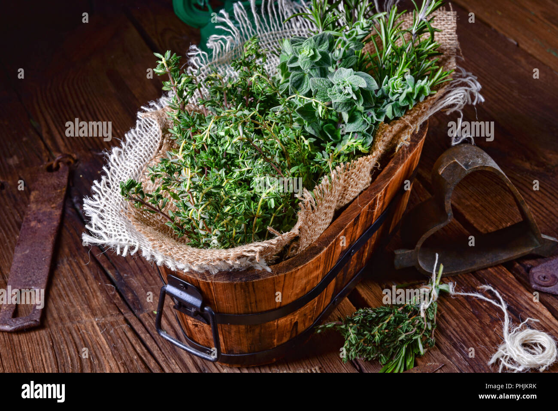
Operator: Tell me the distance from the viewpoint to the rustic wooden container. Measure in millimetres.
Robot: 691 mm
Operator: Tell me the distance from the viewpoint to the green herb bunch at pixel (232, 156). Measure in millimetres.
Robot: 735 mm
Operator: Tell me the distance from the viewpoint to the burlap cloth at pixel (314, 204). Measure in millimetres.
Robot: 679 mm
